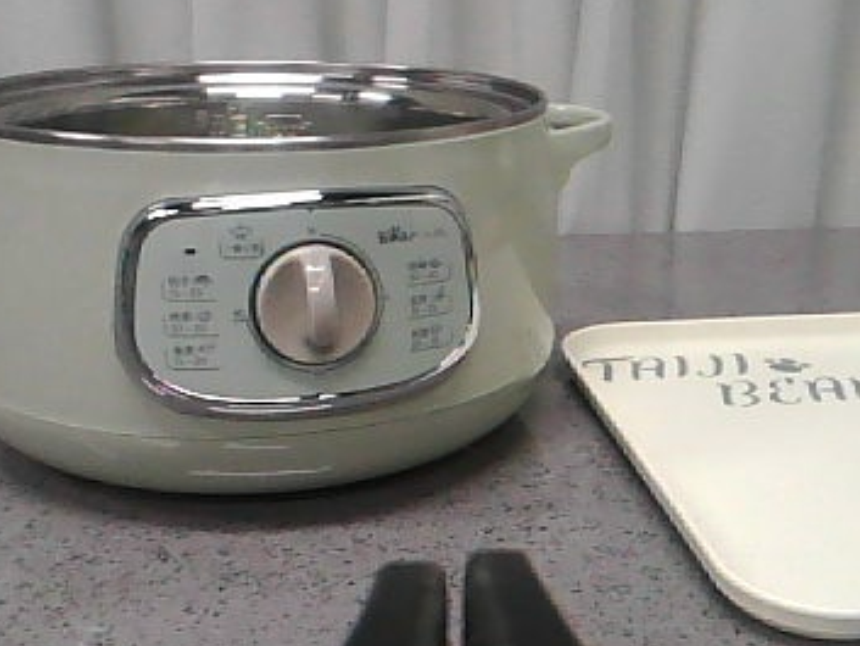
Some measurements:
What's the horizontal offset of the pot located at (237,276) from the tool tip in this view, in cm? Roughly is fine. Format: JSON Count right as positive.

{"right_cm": -6}

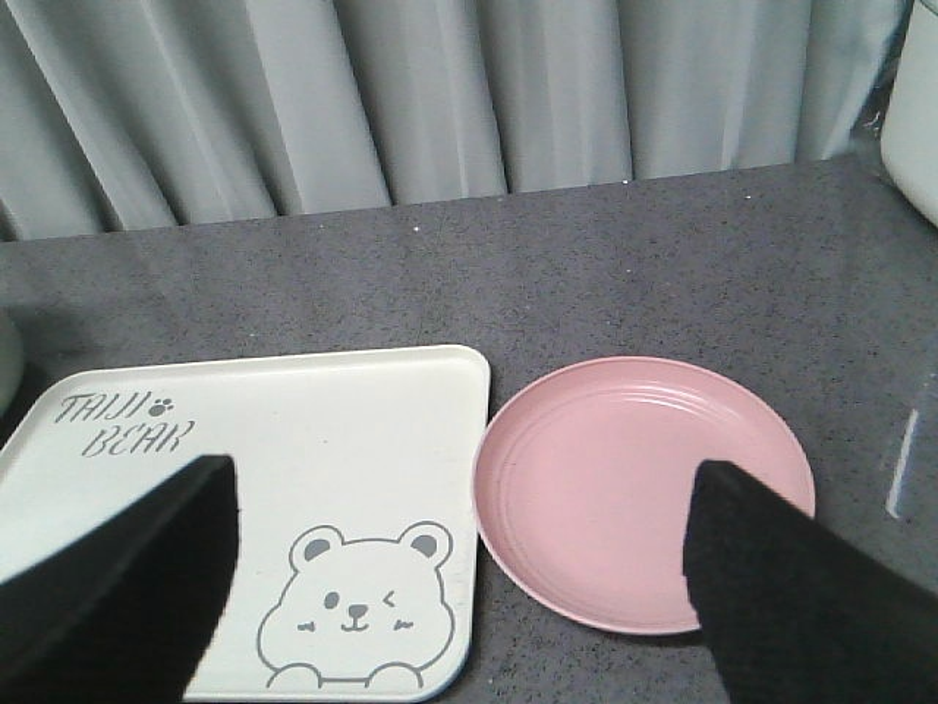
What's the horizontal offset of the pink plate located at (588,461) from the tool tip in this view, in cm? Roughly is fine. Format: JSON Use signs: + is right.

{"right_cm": 8}

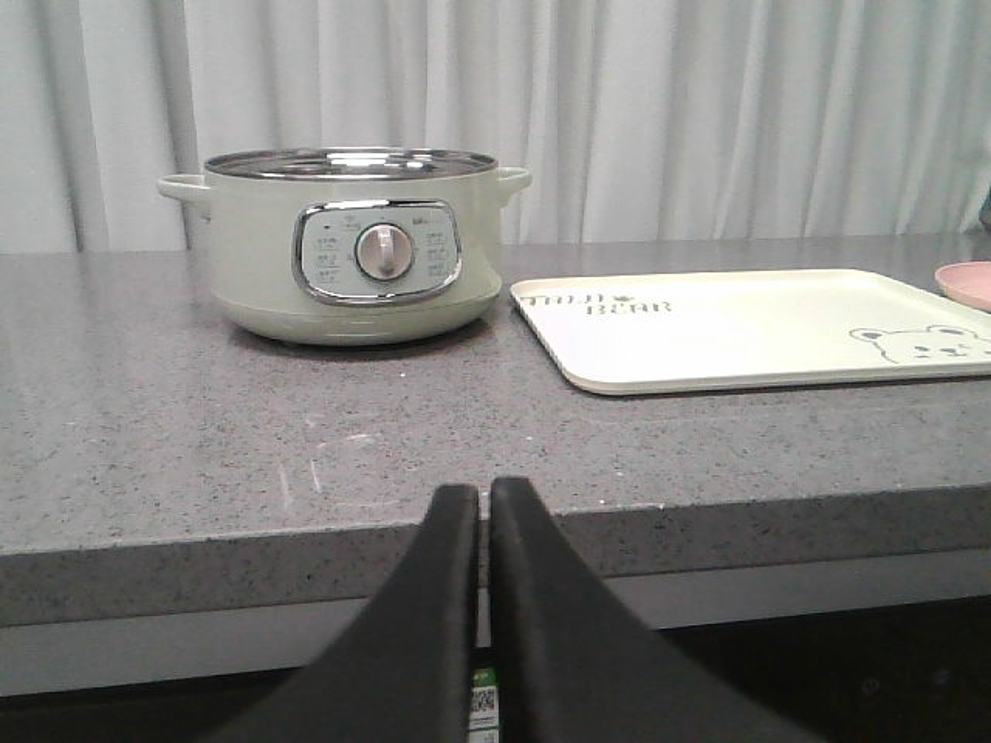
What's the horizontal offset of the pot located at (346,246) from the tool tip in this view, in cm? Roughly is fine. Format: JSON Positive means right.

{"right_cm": -8}

